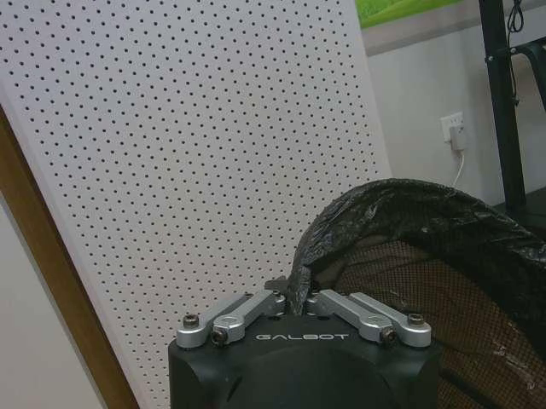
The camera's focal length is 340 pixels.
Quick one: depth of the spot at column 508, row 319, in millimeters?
~274mm
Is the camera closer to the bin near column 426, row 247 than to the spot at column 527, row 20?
Yes
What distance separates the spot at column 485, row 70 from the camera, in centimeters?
~113.3cm
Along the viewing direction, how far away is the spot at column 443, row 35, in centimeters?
~108.7cm
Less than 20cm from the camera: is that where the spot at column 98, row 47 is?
No
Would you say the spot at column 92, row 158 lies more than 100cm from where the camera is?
No
